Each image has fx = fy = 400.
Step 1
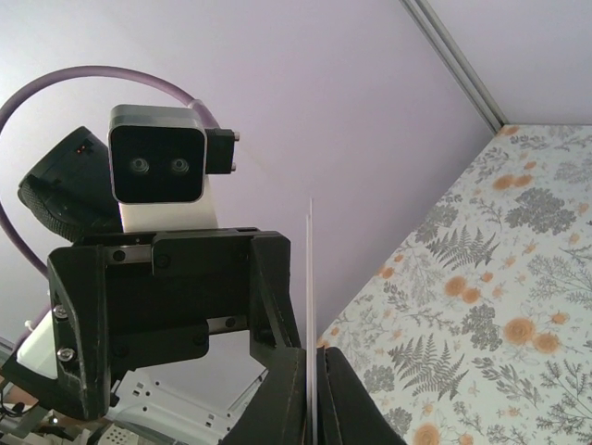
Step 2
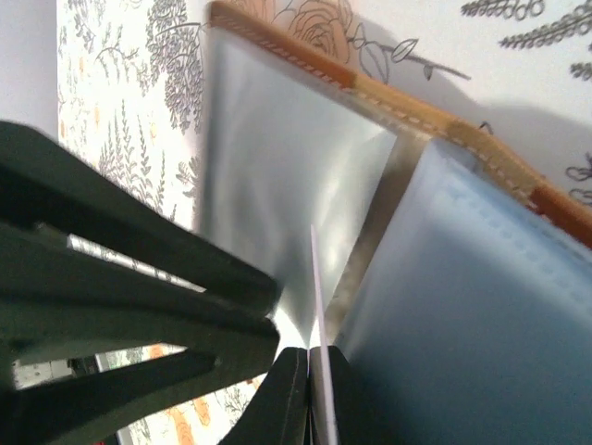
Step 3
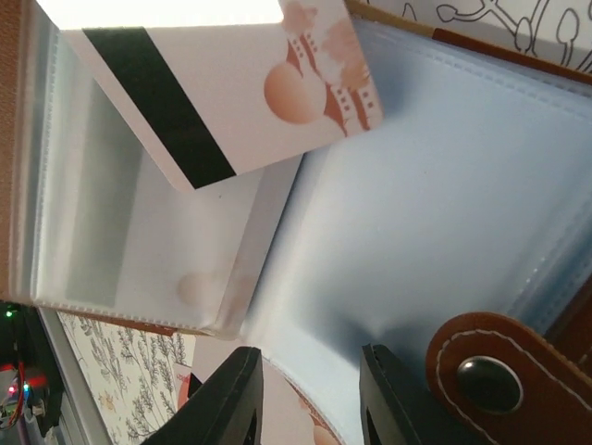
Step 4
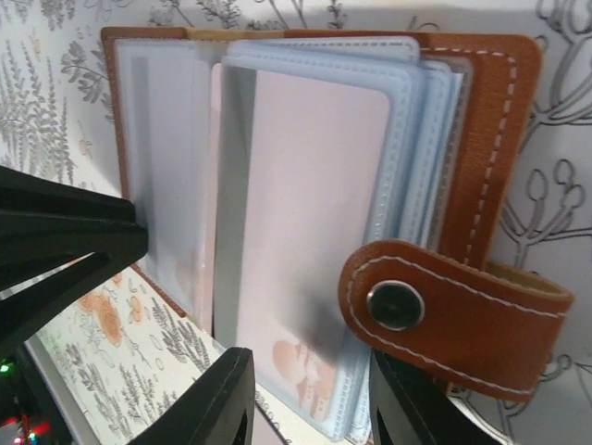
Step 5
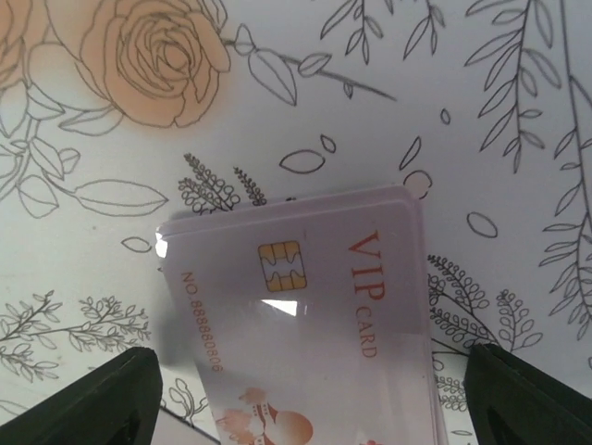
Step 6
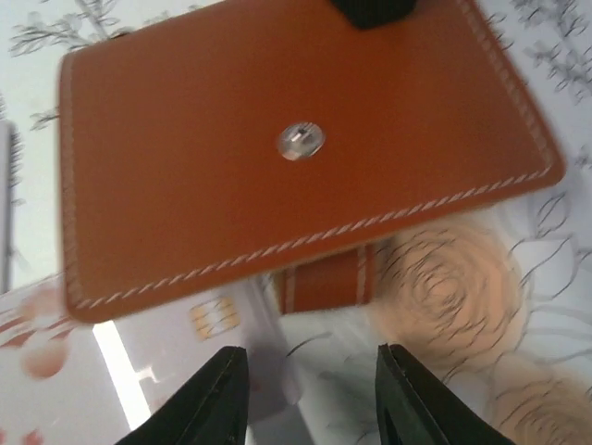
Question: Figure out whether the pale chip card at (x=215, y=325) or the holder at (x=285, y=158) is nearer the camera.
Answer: holder

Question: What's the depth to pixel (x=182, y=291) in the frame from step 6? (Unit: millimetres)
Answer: 74

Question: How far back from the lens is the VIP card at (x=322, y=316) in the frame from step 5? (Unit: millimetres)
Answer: 91

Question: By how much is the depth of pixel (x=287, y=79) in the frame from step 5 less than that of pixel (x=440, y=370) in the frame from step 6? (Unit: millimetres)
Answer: 21

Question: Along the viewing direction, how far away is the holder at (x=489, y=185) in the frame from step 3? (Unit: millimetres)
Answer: 72

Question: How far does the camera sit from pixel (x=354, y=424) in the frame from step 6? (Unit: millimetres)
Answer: 95

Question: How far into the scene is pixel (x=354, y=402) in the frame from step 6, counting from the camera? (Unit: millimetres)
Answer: 96

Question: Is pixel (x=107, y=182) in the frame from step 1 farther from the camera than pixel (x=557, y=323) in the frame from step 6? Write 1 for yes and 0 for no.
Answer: 1

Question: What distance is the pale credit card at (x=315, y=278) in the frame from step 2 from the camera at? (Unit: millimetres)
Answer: 100

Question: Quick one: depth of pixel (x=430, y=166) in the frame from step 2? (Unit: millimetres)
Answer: 66

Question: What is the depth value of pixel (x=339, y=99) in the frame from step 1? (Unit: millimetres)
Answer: 800

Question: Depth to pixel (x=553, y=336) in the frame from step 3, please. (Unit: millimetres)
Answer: 67

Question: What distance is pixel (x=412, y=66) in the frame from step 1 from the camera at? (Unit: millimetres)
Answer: 824

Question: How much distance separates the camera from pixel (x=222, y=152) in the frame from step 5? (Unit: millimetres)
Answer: 81

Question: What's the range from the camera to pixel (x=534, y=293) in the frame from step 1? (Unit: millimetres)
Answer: 556

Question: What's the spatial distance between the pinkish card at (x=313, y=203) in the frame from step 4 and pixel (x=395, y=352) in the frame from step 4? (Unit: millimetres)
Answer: 36

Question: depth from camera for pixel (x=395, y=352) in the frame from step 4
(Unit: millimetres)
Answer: 76

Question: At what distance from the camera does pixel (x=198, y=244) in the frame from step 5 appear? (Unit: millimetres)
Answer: 88

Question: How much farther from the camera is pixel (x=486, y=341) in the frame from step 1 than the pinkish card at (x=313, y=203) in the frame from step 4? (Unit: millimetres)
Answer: 471

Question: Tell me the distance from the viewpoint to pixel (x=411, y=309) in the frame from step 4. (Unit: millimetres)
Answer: 72

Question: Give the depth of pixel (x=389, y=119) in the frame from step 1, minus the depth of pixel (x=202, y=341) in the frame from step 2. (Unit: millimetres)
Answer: 753

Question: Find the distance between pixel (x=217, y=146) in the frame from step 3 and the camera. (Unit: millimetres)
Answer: 82

